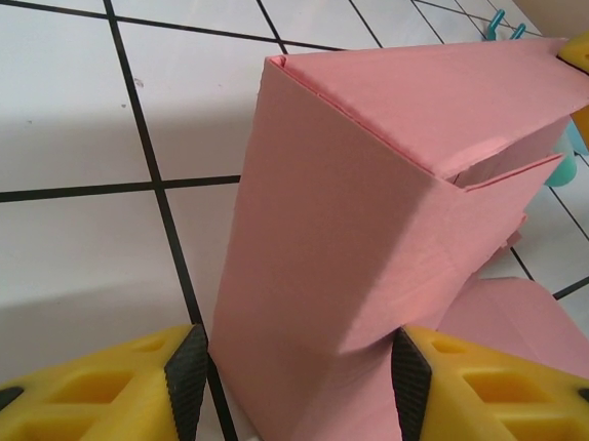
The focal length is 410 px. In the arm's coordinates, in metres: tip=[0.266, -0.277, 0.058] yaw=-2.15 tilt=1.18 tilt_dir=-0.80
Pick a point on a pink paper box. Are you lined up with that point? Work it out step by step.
Pink paper box: at (395, 164)
Where the gripper would land if lowered straight down: (298, 344)
Error right in the picture ≈ -0.011 m, after correcting for the viewing angle (in raw pixels, the point is right of the landing spot)
Error up in the picture ≈ 0.011 m
Picture right, in the arm's axes = (cos(yaw), sin(yaw)) = (cos(-2.15), sin(-2.15)) = (-0.547, -0.837)
Picture up, in the arm's axes = (-sin(yaw), cos(yaw)) = (0.837, -0.547)
Move = error right · picture right + error up · picture up = -0.011 · (-0.547, -0.837) + 0.011 · (0.837, -0.547) = (0.015, 0.003) m
New position = tip + move = (0.266, -0.277) + (0.015, 0.003) = (0.281, -0.274) m
Distance to move = √(0.015² + 0.003²) = 0.015 m
Lined up (within 0.02 m)? 0.015 < 0.02, so yes
